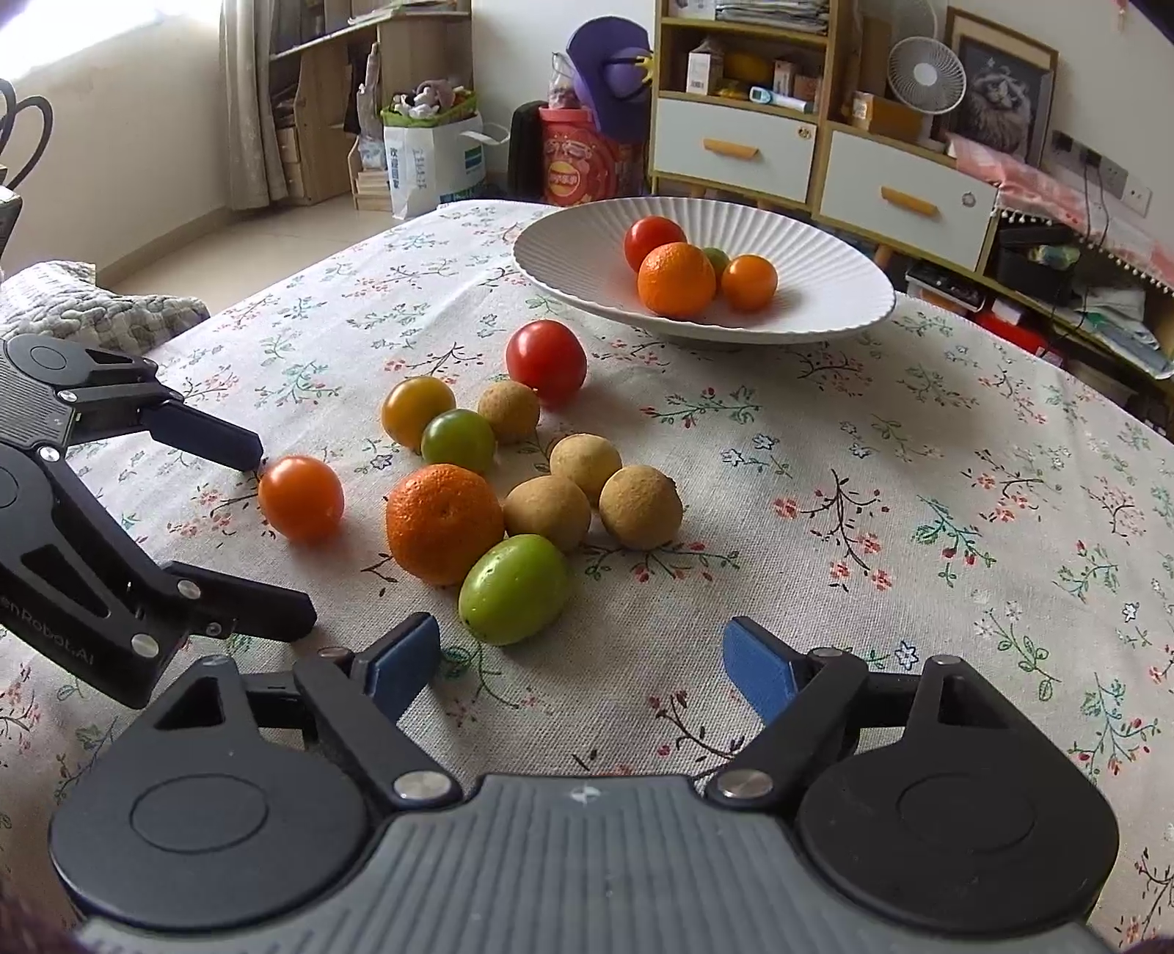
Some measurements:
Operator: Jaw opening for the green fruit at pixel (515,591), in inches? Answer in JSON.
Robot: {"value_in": 1.3}
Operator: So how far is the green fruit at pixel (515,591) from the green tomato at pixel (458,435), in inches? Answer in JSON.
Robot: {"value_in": 2.8}
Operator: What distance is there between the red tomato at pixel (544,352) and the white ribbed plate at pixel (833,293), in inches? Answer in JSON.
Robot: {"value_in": 6.7}
